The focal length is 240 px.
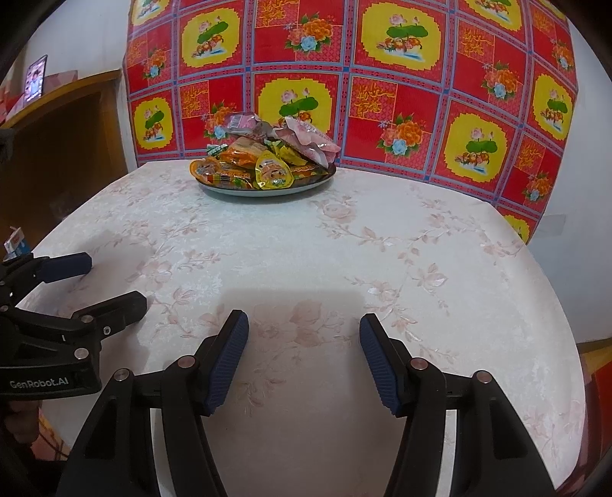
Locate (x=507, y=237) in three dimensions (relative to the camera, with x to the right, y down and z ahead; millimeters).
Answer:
(233, -22, 200)

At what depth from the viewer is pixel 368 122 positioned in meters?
0.295

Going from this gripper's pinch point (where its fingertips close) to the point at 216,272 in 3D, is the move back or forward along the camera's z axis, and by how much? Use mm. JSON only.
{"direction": "forward", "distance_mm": 25}

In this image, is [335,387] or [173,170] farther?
[173,170]

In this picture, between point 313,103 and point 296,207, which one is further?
point 313,103

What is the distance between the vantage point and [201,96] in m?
0.300

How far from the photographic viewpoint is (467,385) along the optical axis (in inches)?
2.43

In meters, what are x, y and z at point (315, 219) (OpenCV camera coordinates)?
(0.008, -0.033, 0.212)

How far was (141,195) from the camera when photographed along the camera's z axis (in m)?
0.248

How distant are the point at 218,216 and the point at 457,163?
35.0 centimetres

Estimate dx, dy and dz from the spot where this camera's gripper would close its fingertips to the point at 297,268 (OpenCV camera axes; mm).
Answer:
(-8, -28, 33)

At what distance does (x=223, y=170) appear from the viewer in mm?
230

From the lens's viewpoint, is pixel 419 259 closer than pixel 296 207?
Yes

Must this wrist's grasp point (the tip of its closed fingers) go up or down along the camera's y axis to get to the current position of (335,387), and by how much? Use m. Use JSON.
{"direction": "down", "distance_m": 0.026}

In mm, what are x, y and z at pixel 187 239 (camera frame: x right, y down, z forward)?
(-100, -14, 180)

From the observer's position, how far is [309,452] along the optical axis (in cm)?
7.5

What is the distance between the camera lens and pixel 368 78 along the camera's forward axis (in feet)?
0.821

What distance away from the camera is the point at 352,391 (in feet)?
0.322

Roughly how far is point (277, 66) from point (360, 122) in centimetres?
15.2

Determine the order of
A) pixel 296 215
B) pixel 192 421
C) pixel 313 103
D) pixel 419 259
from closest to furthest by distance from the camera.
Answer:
pixel 192 421 < pixel 419 259 < pixel 296 215 < pixel 313 103

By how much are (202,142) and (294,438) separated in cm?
43.7

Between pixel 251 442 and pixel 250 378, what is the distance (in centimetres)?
3.3

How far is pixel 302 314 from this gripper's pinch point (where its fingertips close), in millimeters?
6

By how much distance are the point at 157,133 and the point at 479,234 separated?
1.814 ft

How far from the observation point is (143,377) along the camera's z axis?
0.060 m

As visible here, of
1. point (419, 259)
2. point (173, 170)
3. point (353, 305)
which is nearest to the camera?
point (353, 305)

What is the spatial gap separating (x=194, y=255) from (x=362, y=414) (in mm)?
154
